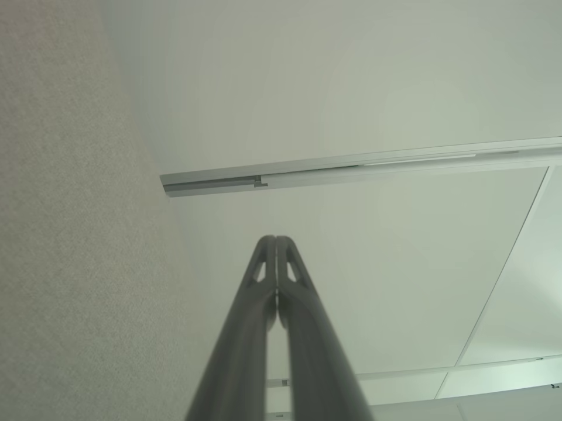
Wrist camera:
> What depth does the camera see point <230, 240> at?
81.6 cm
> What's the range from the camera to point <445, 345>?
118.8 cm
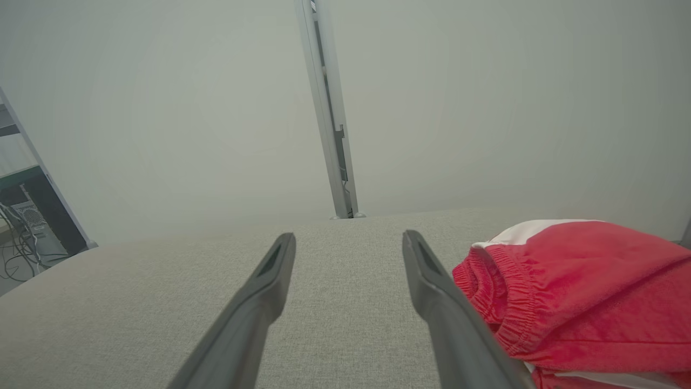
> What depth does the camera see point <394, 30> at?
62.1 cm
> What's the range from the camera to point <571, 15>?
54.9 cm
